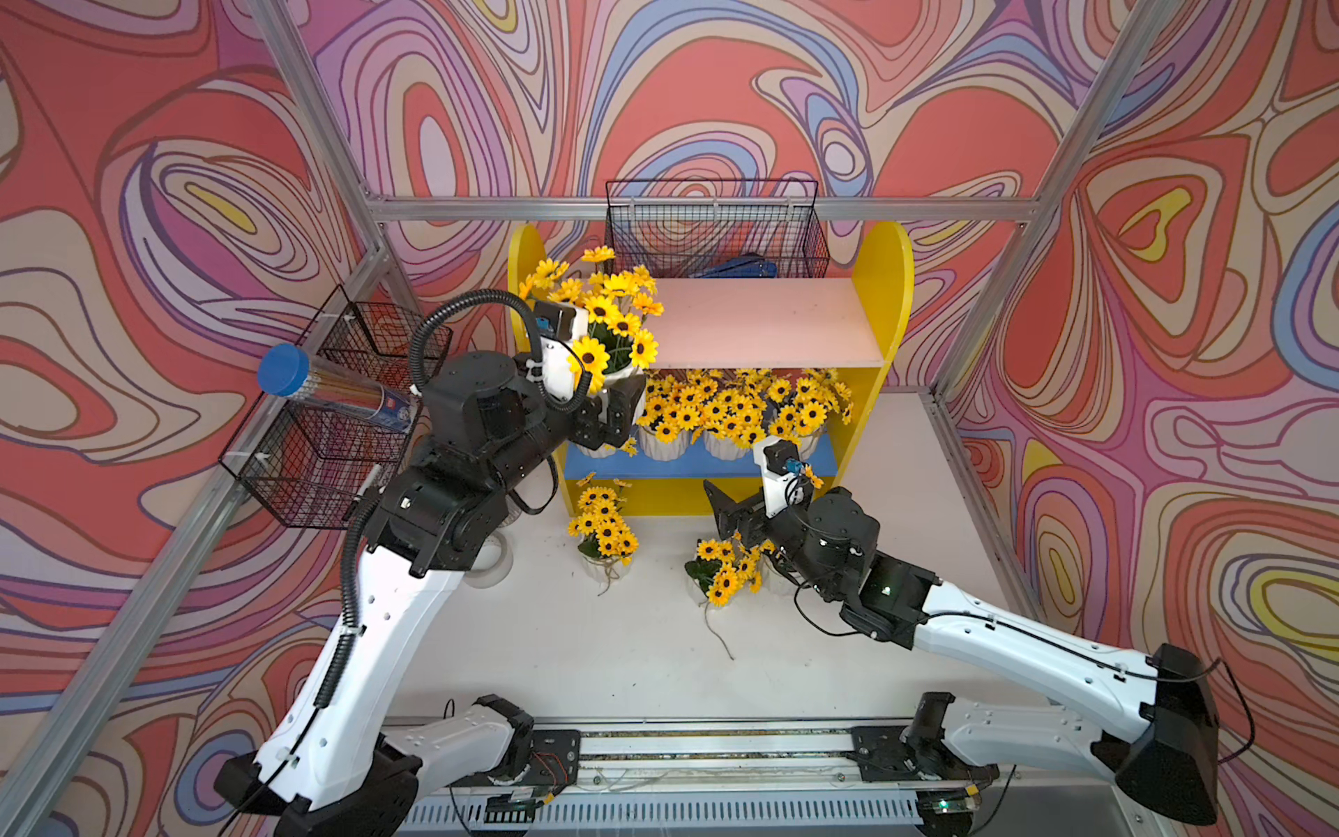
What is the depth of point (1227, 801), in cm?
63.0
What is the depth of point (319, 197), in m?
0.81
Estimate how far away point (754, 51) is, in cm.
76.4
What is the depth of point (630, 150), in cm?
86.5
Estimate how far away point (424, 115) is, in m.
0.81
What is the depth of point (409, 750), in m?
0.48
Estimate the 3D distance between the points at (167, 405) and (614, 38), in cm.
74.8
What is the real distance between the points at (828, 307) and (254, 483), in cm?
80.4
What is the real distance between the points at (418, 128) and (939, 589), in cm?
99.2
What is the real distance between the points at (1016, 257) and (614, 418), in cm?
90.2
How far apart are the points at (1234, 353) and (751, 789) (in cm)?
82.7
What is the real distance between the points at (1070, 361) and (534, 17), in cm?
98.9
